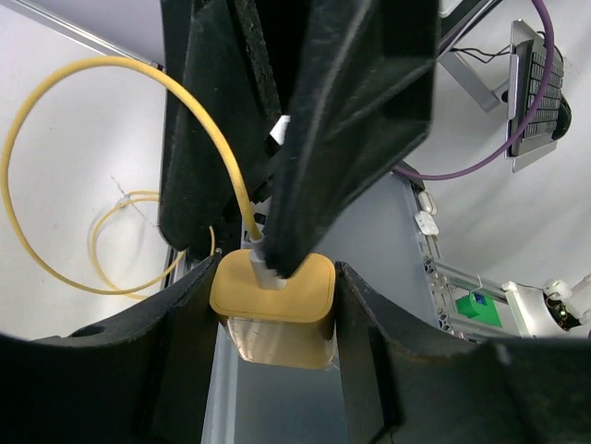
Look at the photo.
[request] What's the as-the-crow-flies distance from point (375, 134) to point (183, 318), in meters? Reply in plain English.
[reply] Point (183, 318) lies at a distance from point (375, 134) of about 0.080 m.
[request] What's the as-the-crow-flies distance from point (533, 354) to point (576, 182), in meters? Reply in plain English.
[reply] Point (576, 182) lies at a distance from point (533, 354) of about 1.401 m.
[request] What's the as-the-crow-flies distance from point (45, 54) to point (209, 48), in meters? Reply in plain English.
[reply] Point (209, 48) lies at a distance from point (45, 54) of about 0.518 m.
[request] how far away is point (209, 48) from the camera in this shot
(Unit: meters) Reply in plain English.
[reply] Point (209, 48) lies at roughly 0.100 m from the camera.
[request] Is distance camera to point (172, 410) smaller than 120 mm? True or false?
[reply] True
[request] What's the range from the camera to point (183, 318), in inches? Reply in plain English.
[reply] In camera coordinates, point (183, 318) has a depth of 3.6 in.
